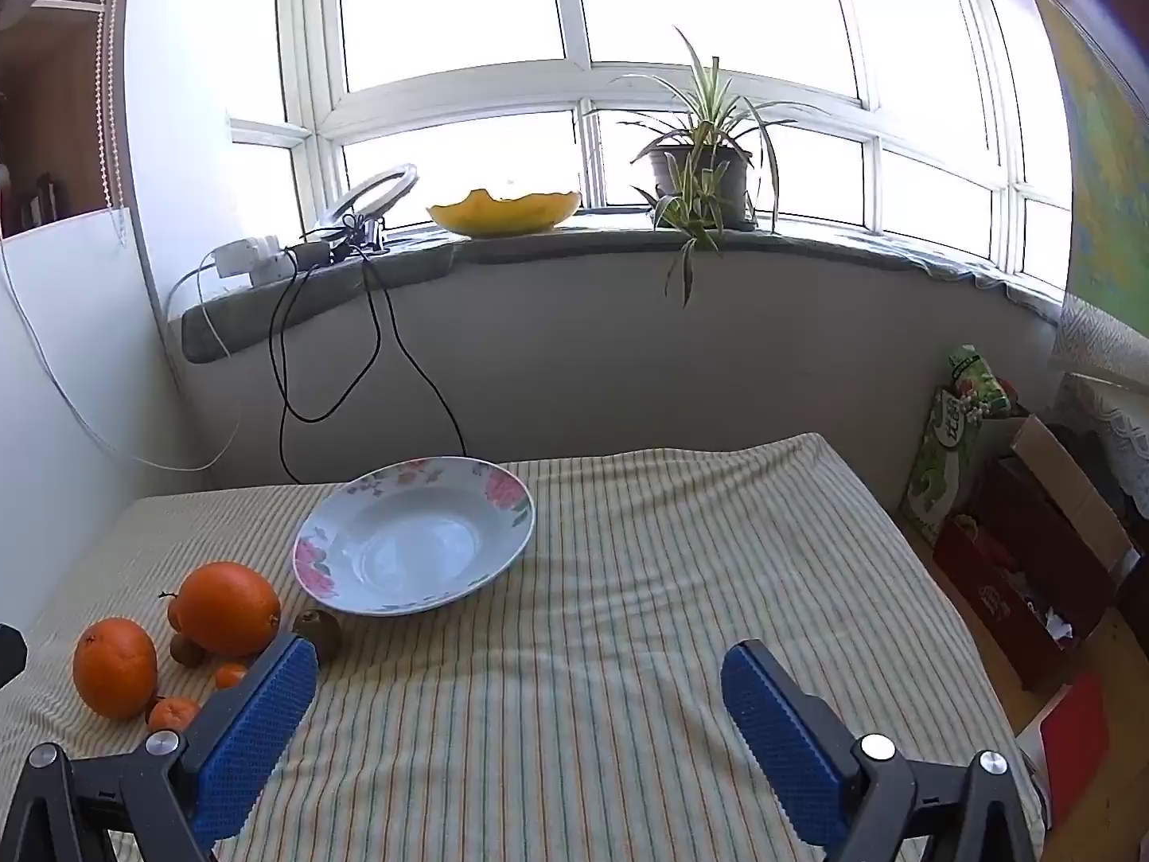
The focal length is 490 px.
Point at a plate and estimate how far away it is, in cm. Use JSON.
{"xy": [413, 535], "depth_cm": 37.3}
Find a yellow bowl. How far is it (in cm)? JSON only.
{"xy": [479, 216], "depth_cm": 48.7}
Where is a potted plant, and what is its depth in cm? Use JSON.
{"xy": [695, 154], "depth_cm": 39.9}
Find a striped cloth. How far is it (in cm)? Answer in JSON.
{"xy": [519, 815], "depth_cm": 19.3}
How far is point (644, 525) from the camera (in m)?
0.361
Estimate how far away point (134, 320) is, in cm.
50.3
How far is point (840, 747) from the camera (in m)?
0.061
